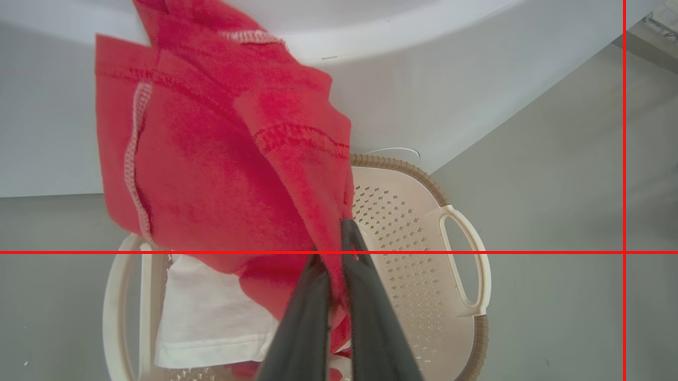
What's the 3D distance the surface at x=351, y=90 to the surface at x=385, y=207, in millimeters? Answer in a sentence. The straight-line distance between the surface at x=351, y=90 and the surface at x=385, y=207 is 178 millimeters.
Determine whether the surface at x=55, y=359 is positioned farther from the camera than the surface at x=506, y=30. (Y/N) Y
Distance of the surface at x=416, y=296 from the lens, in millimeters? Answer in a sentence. The surface at x=416, y=296 appears at a camera distance of 325 millimeters.
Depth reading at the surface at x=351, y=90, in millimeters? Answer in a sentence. The distance between the lens and the surface at x=351, y=90 is 199 millimeters.
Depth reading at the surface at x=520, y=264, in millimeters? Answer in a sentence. From the lens, the surface at x=520, y=264 is about 484 millimeters away.
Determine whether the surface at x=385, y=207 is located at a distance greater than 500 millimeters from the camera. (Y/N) N
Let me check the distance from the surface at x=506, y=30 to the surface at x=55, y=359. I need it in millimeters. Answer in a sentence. Measured point to point, the surface at x=506, y=30 and the surface at x=55, y=359 are 522 millimeters apart.
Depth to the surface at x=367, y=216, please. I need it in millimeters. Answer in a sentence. The depth of the surface at x=367, y=216 is 358 millimeters.
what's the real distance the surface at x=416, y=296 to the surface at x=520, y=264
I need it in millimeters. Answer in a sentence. A string stretched from the surface at x=416, y=296 to the surface at x=520, y=264 would measure 293 millimeters.
